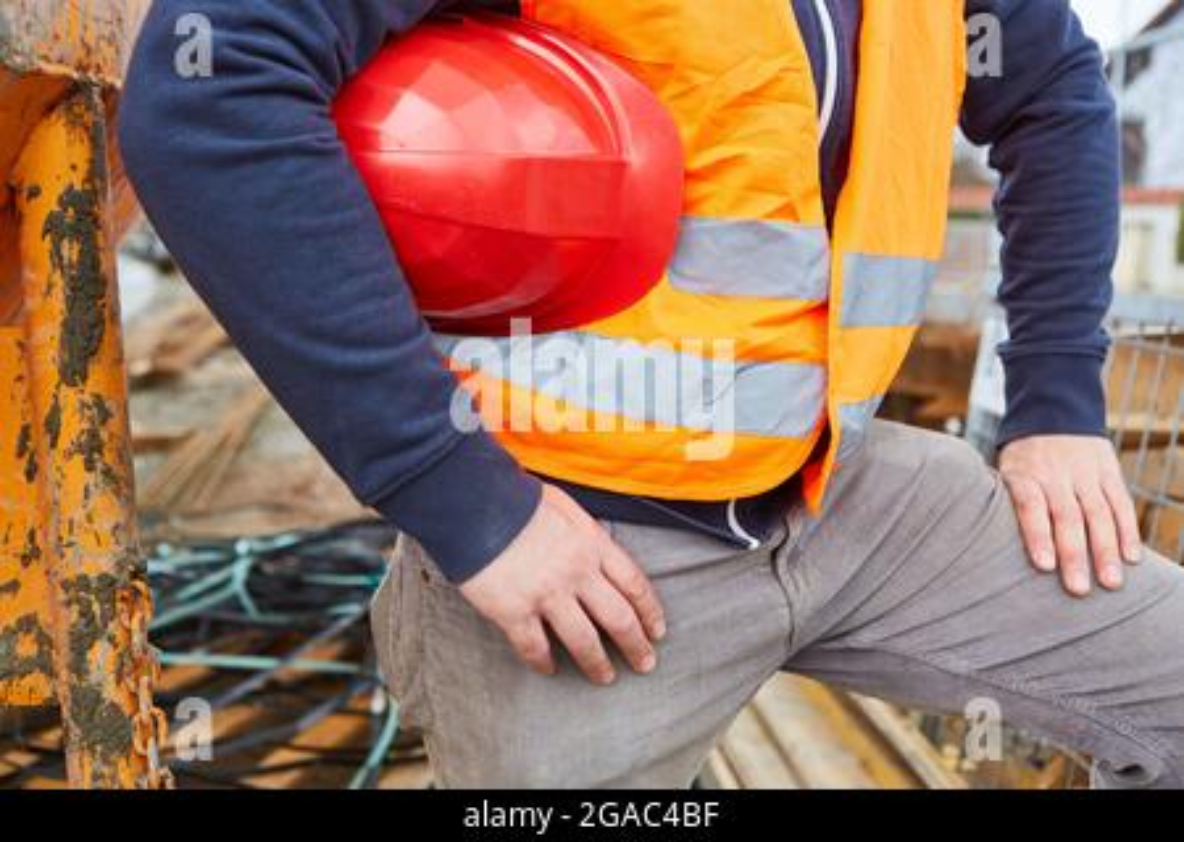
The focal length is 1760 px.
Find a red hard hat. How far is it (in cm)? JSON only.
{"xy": [514, 174], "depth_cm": 110.1}
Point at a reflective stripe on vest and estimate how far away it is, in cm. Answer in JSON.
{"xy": [653, 382], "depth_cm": 118.8}
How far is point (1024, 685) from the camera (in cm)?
137.0
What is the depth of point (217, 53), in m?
1.03
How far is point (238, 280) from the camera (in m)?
1.06
